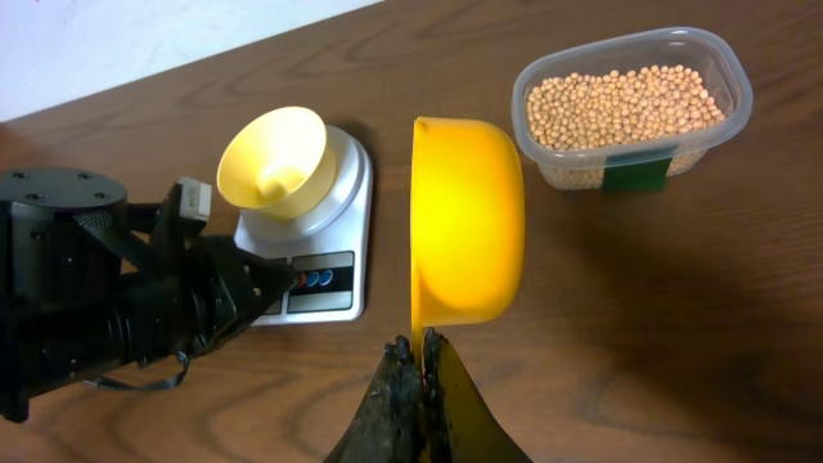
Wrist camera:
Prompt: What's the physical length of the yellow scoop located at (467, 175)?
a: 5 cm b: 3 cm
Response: a: 5 cm

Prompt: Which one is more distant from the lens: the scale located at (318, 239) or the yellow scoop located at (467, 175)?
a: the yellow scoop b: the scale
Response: b: the scale

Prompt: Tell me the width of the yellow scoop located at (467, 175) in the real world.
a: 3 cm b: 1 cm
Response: a: 3 cm

